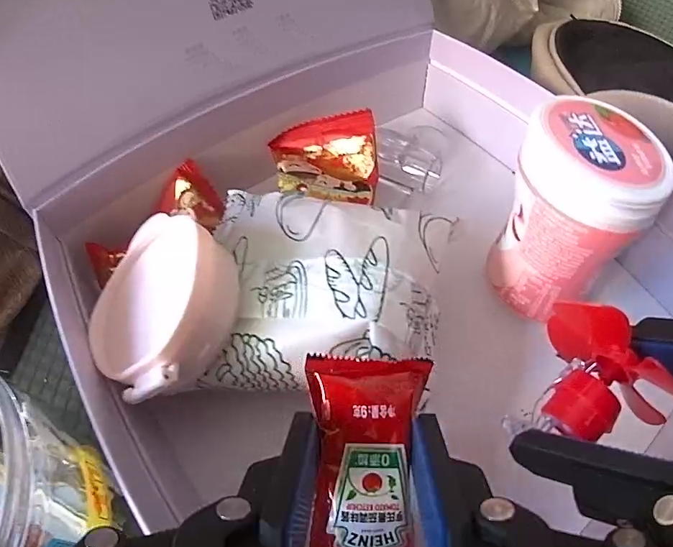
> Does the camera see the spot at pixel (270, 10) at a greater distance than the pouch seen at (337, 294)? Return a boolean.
True
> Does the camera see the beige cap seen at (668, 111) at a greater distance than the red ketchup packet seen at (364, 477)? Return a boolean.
True
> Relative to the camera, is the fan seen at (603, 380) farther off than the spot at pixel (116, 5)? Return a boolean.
False
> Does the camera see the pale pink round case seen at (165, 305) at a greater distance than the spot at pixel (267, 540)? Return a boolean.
True
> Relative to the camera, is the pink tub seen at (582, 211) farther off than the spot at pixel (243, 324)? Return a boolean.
False
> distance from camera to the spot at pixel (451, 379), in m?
Around 0.162 m
